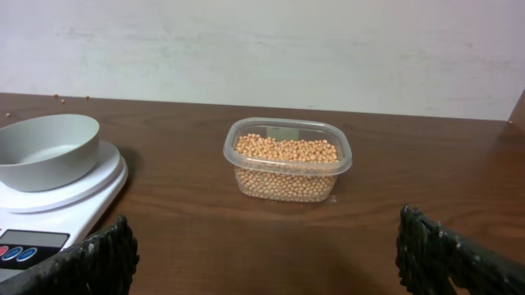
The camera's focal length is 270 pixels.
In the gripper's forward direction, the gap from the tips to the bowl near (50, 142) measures 9.8 in.
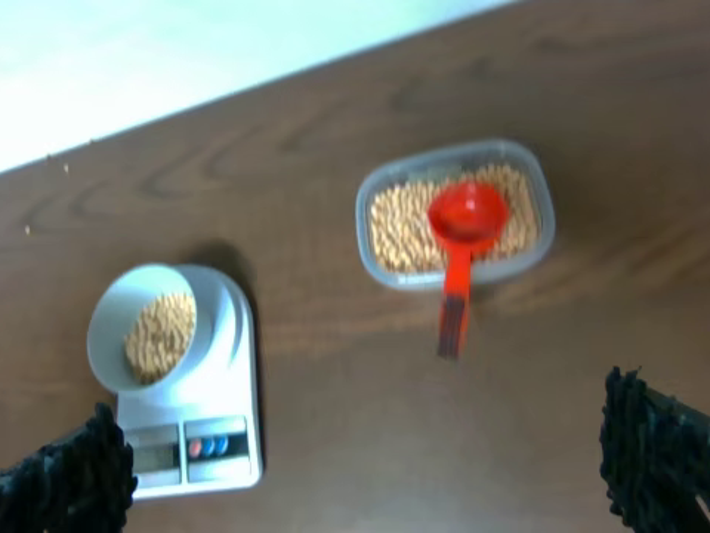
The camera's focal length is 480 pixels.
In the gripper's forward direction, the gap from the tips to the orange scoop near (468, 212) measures 12.6 in.
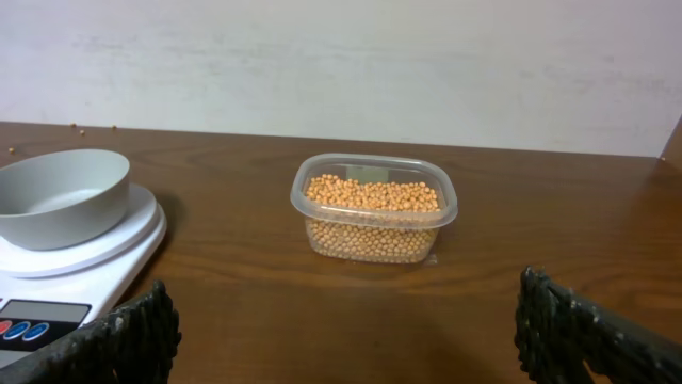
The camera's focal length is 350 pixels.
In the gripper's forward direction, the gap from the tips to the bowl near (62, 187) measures 9.7 in.
